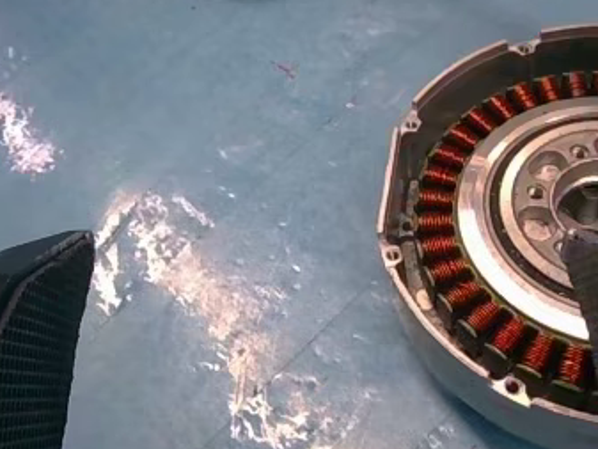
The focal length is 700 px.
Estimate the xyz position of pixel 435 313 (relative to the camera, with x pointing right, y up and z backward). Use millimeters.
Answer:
(31, -20, -163)

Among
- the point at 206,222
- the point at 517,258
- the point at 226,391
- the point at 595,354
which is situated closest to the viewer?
the point at 595,354

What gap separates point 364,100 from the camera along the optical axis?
0.728 feet

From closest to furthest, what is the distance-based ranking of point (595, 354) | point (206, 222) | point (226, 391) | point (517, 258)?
1. point (595, 354)
2. point (517, 258)
3. point (226, 391)
4. point (206, 222)

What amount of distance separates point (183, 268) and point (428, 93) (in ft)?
0.278

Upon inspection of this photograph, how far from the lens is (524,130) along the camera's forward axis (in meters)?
0.168

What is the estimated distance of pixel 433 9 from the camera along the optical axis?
0.233 metres

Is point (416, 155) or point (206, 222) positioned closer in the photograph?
point (416, 155)

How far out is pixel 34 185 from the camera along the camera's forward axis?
229 millimetres

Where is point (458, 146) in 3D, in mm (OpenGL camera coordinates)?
(39, 19, -173)

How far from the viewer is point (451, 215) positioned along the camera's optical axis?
0.164 m

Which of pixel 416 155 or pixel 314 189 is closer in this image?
pixel 416 155

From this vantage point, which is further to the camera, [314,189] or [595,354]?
[314,189]

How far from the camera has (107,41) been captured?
25.7 centimetres

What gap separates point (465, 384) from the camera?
0.149 meters

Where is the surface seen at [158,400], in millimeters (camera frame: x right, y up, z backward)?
(-37, -46, -184)

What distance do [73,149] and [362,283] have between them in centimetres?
11.1

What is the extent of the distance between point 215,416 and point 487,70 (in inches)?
4.38

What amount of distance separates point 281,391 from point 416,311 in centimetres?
5.0

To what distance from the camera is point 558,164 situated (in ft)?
0.540

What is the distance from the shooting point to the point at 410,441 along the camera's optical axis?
0.169 m

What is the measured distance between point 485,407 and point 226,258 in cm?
8.5

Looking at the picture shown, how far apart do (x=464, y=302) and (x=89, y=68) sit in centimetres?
16.7
